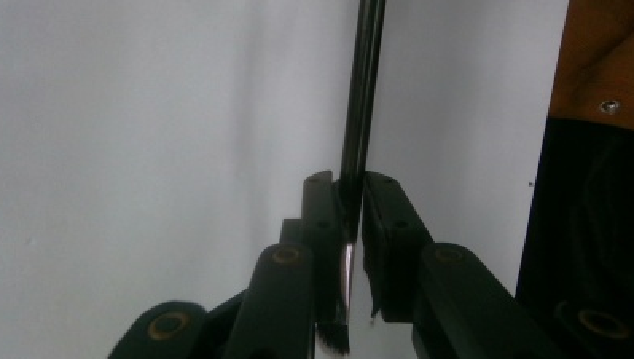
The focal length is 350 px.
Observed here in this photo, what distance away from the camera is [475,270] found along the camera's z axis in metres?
0.067

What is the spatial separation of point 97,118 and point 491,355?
0.539ft

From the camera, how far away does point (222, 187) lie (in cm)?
15.4

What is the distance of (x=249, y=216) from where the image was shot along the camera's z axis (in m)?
0.155

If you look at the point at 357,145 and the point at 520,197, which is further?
the point at 520,197

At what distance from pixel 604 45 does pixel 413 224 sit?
23.7 centimetres

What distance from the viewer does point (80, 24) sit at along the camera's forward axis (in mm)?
149

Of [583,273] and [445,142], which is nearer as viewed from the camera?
[445,142]

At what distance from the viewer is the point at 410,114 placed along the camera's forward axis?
16.3cm

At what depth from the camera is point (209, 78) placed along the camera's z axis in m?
0.154

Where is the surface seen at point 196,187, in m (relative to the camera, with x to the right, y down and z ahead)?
(-0.053, 0.004, 0.153)

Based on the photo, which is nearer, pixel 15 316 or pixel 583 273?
pixel 15 316

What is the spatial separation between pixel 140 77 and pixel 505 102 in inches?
6.73

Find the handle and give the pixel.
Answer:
(365, 83)

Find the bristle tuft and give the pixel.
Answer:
[333, 339]

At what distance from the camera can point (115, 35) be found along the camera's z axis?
151mm

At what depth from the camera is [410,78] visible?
0.537 feet

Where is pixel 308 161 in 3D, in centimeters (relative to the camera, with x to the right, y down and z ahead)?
(-0.4, -0.8, 15.8)

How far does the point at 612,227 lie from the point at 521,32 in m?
0.129
